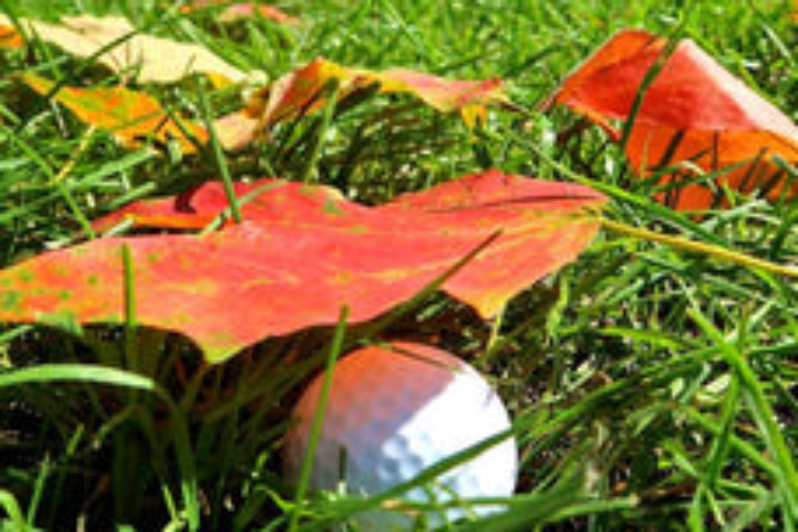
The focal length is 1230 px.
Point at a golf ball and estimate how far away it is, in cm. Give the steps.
Location: (404, 439)
Opposite edges: (292, 418), (516, 456)
Span in the image = sqrt((516 - 292)^2 + (456 - 418)^2) = 227 px
Physical span: about 4.2 cm
Depth = focal length * physical span / span in the image = 1230 * 4.2 / 227 = 22.8 cm
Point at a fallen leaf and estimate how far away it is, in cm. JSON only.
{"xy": [295, 257], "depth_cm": 22.1}
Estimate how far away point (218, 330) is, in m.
0.200
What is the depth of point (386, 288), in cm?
21.5
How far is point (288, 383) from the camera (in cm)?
22.7
